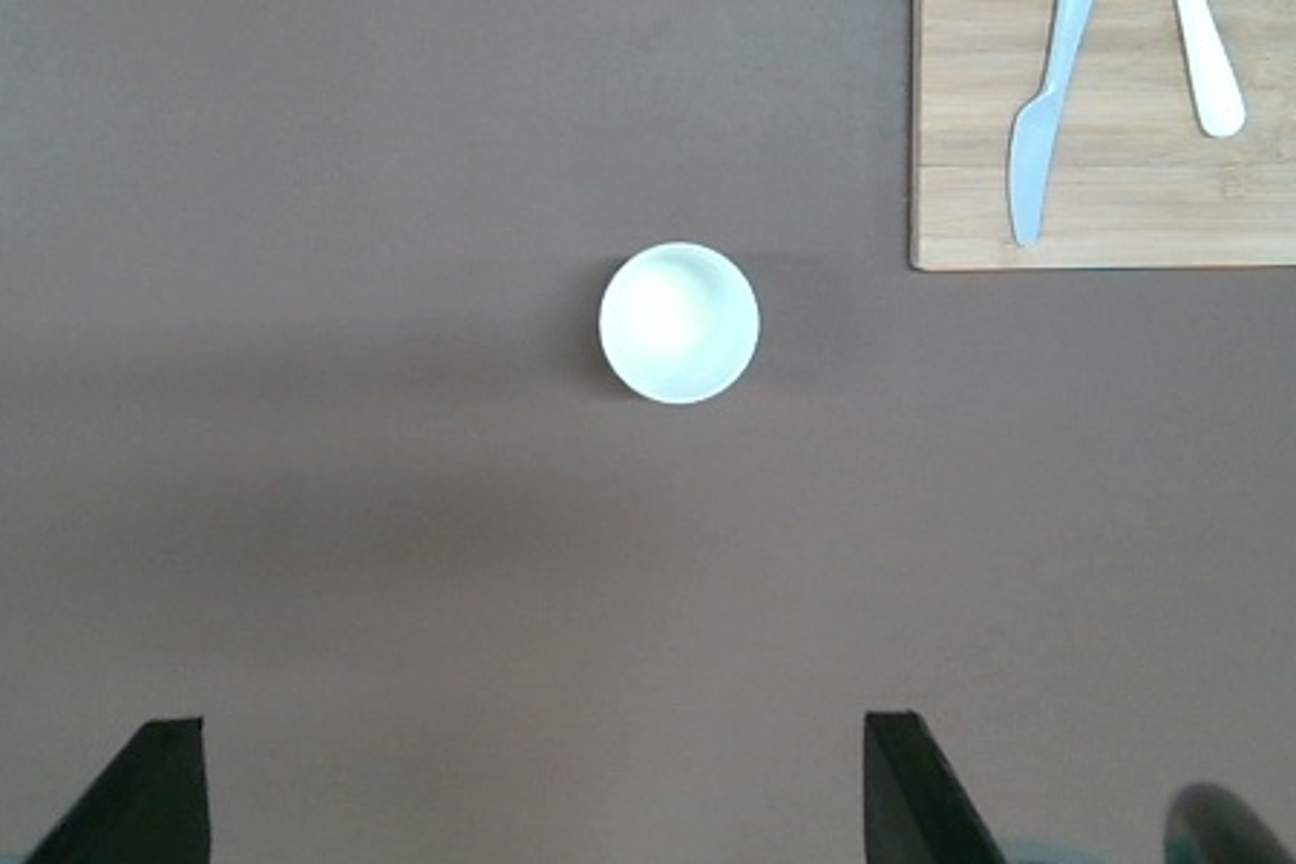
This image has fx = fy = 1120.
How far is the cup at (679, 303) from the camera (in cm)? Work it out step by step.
Actual size ≈ 8.3 cm
Edges: (679, 243), (679, 401)
Size in pixels = 401 - 243 = 158 px
Distance from the camera = focal length * actual size / size in pixels = 1120 * 8.3 / 158 = 58.8 cm
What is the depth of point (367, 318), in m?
0.615
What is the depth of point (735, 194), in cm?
60.5
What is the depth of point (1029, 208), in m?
0.587
